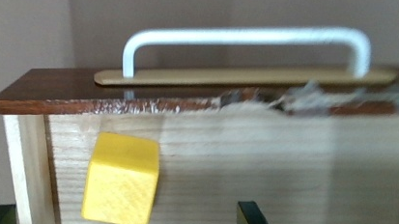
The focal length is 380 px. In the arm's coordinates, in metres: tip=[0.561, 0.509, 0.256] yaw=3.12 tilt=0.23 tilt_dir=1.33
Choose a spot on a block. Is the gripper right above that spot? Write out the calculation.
Block: at (120, 181)
Where the gripper would land: (150, 51)
Gap right in the picture ≈ -0.015 m
Gap up in the picture ≈ -0.046 m
Picture right, in the arm's axes = (cos(yaw), sin(yaw)) = (cos(3.12), sin(3.12)) = (-1.000, 0.022)
Picture up, in the arm's axes = (-sin(yaw), cos(yaw)) = (-0.022, -1.000)
Move = gap right × picture right + gap up × picture up = -0.015 × (-1.000, 0.022) + (-0.046) × (-0.022, -1.000) = (0.016, 0.046) m
New position = tip + move = (0.561, 0.509) + (0.016, 0.046) = (0.577, 0.555) m
Length of the move = √(0.016² + 0.046²) = 0.049 m
Lined up (within 0.02 m)? 0.049 ≥ 0.02, so no
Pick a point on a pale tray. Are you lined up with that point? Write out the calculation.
Pale tray: at (275, 159)
Where the gripper would land: (150, 51)
Gap right in the picture ≈ 0.106 m
Gap up in the picture ≈ -0.059 m
Picture right, in the arm's axes = (cos(yaw), sin(yaw)) = (cos(3.12), sin(3.12)) = (-1.000, 0.022)
Picture up, in the arm's axes = (-sin(yaw), cos(yaw)) = (-0.022, -1.000)
Move = gap right × picture right + gap up × picture up = 0.106 × (-1.000, 0.022) + (-0.059) × (-0.022, -1.000) = (-0.105, 0.061) m
New position = tip + move = (0.561, 0.509) + (-0.105, 0.061) = (0.456, 0.570) m
Length of the move = √((-0.105)² + 0.061²) = 0.121 m
Lined up (within 0.02 m)? 0.121 ≥ 0.02, so no
